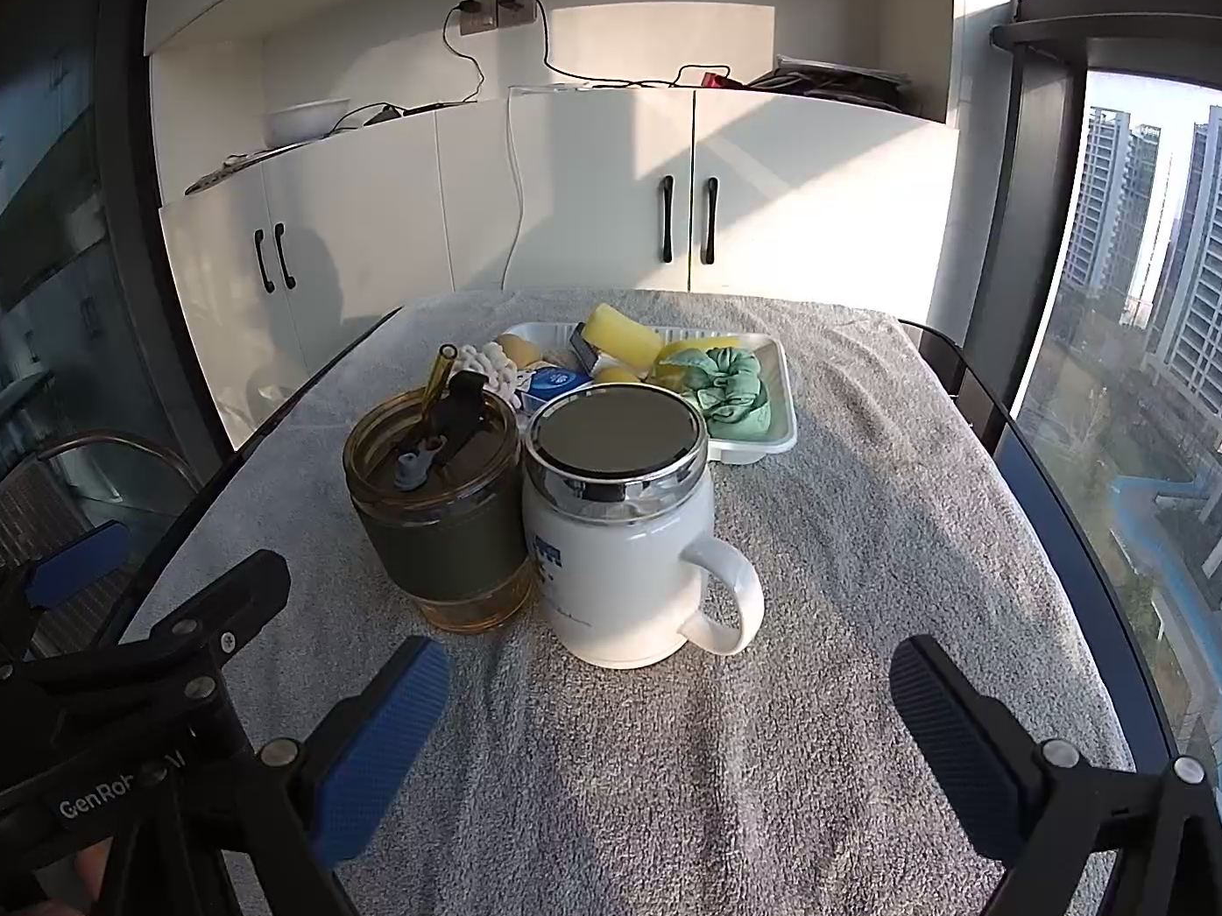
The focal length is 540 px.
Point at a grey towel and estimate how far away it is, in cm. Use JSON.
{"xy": [667, 799], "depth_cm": 21.2}
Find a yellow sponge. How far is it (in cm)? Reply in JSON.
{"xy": [627, 334], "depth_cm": 45.3}
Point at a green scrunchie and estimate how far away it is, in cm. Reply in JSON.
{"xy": [732, 391], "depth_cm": 37.5}
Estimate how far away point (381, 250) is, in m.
0.749
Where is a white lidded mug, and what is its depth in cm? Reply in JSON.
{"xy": [627, 527], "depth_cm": 21.0}
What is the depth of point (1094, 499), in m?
0.713
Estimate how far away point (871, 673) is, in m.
0.261
